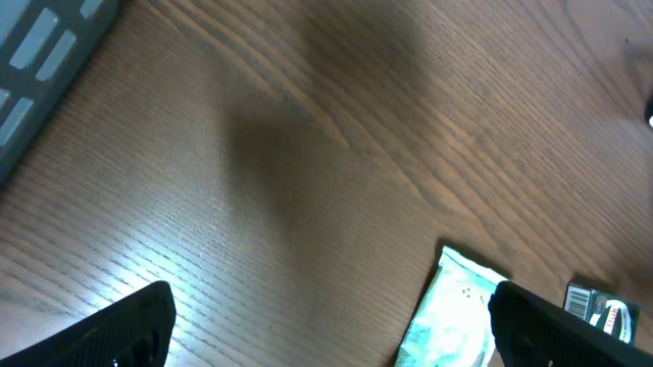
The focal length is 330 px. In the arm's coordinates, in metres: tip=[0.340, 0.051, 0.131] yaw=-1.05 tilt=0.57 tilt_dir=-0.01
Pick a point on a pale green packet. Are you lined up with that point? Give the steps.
Pale green packet: pixel (450, 337)
Where the gripper would land: (265, 237)
Offset right in the picture ≈ 0.131 m
Offset up in the picture ≈ -0.074 m
Picture right, in the arm's axes = (cos(yaw), sin(yaw)) = (cos(-1.05), sin(-1.05)) = (0.498, -0.867)
Picture up, in the arm's axes = (-sin(yaw), cos(yaw)) = (0.867, 0.498)
Move = offset right × picture right + offset up × picture up = 0.131 × (0.498, -0.867) + (-0.074) × (0.867, 0.498) = (0.001, -0.150) m
New position = tip + move = (0.340, 0.051) + (0.001, -0.150) = (0.341, -0.099) m
Length of the move = √(0.001² + (-0.150)²) = 0.150 m
Lined up (within 0.02 m)? 0.150 ≥ 0.02, so no
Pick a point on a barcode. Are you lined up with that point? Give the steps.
Barcode: pixel (576, 305)
Where the gripper would land: (265, 237)
Offset right in the picture ≈ 0.281 m
Offset up in the picture ≈ -0.070 m
Picture right, in the arm's axes = (cos(yaw), sin(yaw)) = (cos(-1.05), sin(-1.05)) = (0.498, -0.867)
Picture up, in the arm's axes = (-sin(yaw), cos(yaw)) = (0.867, 0.498)
Move = offset right × picture right + offset up × picture up = 0.281 × (0.498, -0.867) + (-0.070) × (0.867, 0.498) = (0.079, -0.278) m
New position = tip + move = (0.340, 0.051) + (0.079, -0.278) = (0.419, -0.227) m
Length of the move = √(0.079² + (-0.278)²) = 0.289 m
Lined up (within 0.02 m)? 0.289 ≥ 0.02, so no
